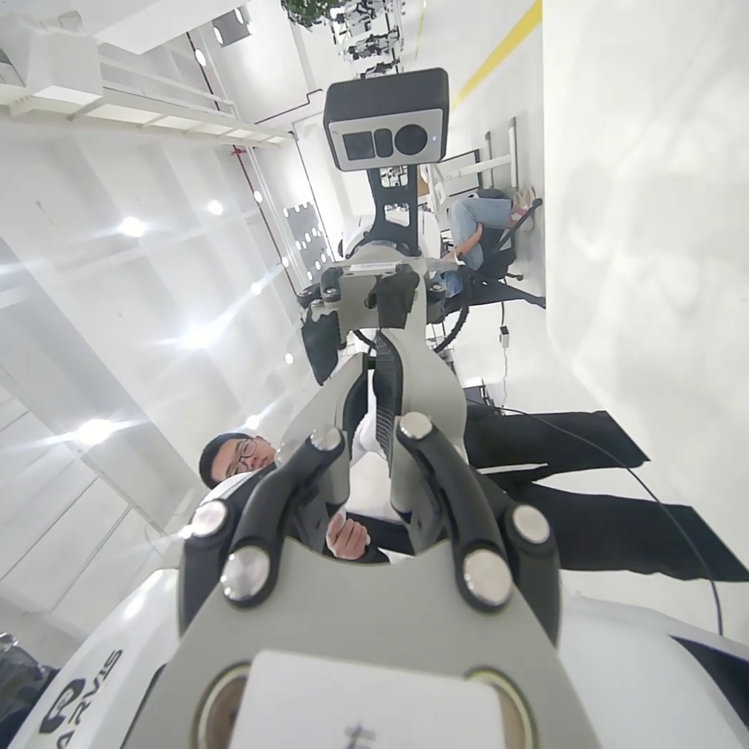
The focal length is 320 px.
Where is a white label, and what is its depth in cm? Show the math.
Pixel: (300, 701)
Endpoints: (242, 700), (497, 700)
Span in the image = 497 − 242 = 255 px
True span ≈ 3.8 cm
Depth = focal length × true span ÷ span in the image = 320 × 3.8 ÷ 255 = 4.8 cm
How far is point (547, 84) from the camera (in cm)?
36.9
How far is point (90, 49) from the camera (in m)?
3.785
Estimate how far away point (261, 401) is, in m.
5.935
